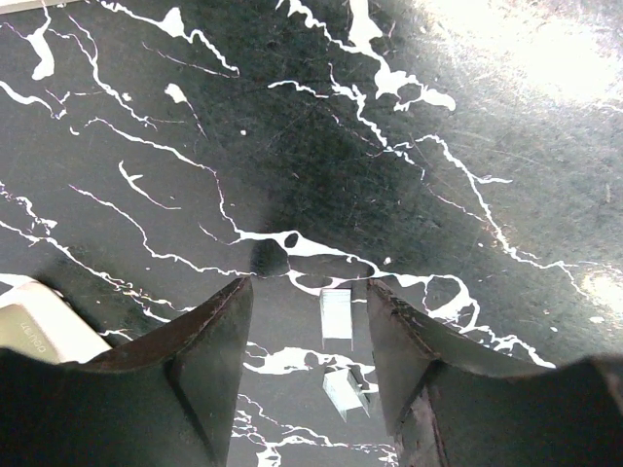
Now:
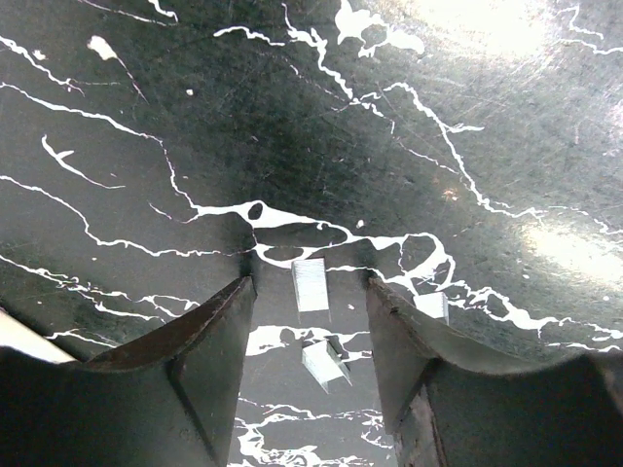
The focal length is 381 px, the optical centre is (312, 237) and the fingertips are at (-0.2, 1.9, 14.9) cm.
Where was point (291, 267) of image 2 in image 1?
[319, 295]
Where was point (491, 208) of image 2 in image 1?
[517, 257]
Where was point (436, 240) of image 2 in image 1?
[461, 283]
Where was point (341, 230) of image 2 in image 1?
[369, 264]
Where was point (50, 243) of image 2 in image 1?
[113, 251]
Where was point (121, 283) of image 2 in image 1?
[167, 293]
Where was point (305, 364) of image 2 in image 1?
[325, 389]
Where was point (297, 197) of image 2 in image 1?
[330, 231]
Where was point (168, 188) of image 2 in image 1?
[217, 213]
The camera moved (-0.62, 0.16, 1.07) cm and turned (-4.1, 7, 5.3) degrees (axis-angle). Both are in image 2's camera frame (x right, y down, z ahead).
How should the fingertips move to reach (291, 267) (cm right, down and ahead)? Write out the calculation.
Same point in image 1: (319, 295)
Lens distortion: small
With the camera's turn undone = (319, 295) rotated by (4.1, -7, -5.3) degrees = (277, 269)
Disparity in x = 277 - 291 = -14 px
Pixels from centre = 277 - 312 = -35 px
Depth = (focal length × move right - pixels from centre × move ahead) / disparity = (381 × (-0.62) - (-35) × 1.07) / (-14) = (-236.22 - (-37.45)) / (-14) = -198.77 / (-14) = 14.2 cm
Right of the camera = (x - centre x) × depth / focal length = (291 - 312) × 14.2 / 381 = -0.8 cm
Down from the camera = (y - centre y) × depth / focal length = (267 - 237) × 14.2 / 381 = 1.1 cm
From the fingertips = (right, down, depth) - fingertips = (-0.8, 1.1, 14.2) - (-0.2, 1.9, 14.9) = (-0.6, -0.8, -0.7) cm
Between the fingers? maybe
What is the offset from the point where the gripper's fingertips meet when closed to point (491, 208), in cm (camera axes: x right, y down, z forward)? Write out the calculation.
Same point in image 1: (517, 257)
Lens distortion: small
With the camera's turn undone = (517, 257) rotated by (4.1, -7, -5.3) degrees = (460, 213)
Disparity in x = 460 - 491 = -31 px
Pixels from centre = 460 - 312 = 148 px
Depth = (focal length × move right - pixels from centre × move ahead) / disparity = (381 × (-0.62) - 148 × 1.07) / (-31) = (-236.22 - 158.36) / (-31) = -394.58 / (-31) = 12.7 cm
Right of the camera = (x - centre x) × depth / focal length = (491 - 312) × 12.7 / 381 = 6.0 cm
Down from the camera = (y - centre y) × depth / focal length = (208 - 237) × 12.7 / 381 = -1.0 cm
From the fingertips = (right, down, depth) - fingertips = (6.0, -1.0, 12.7) - (-0.2, 1.9, 14.9) = (6.2, -2.9, -2.2) cm
Between the fingers? no
